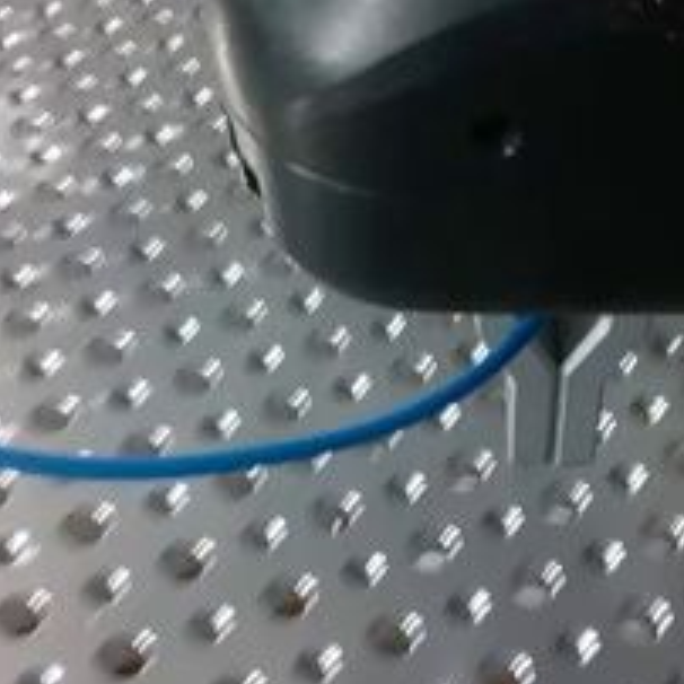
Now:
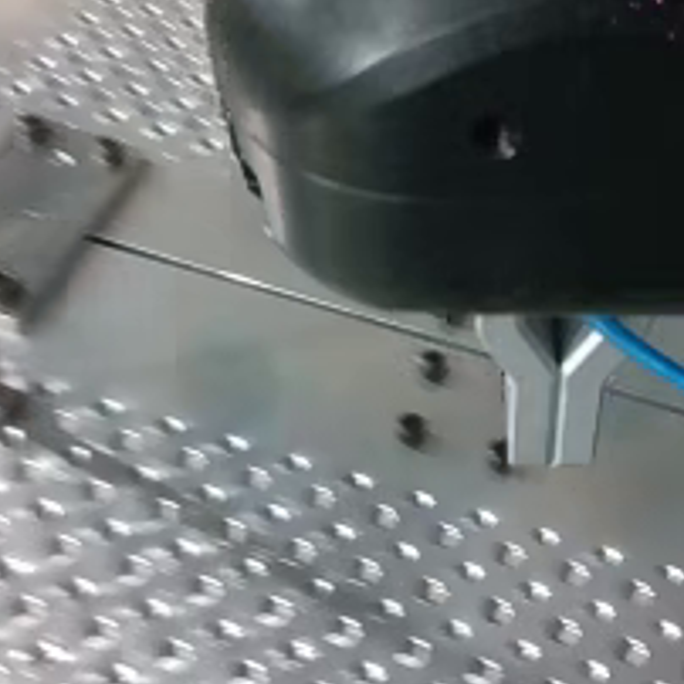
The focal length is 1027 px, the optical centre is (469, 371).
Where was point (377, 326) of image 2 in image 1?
out of view
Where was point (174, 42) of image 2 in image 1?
out of view
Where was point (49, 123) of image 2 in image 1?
out of view
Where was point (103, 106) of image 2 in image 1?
out of view
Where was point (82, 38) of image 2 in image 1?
out of view
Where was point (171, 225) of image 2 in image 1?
out of view
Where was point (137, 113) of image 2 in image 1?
out of view
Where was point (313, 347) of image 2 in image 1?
out of view
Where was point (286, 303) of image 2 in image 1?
out of view
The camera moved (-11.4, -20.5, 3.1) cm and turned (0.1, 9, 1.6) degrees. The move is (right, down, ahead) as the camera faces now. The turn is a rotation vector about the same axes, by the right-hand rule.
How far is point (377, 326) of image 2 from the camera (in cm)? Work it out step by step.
Match in image 1: out of view, so can't triangulate
Depth by eye ≈ 36.4 cm
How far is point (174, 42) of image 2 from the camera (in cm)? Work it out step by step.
Match in image 1: out of view, so can't triangulate
Depth by eye ≈ 45.9 cm
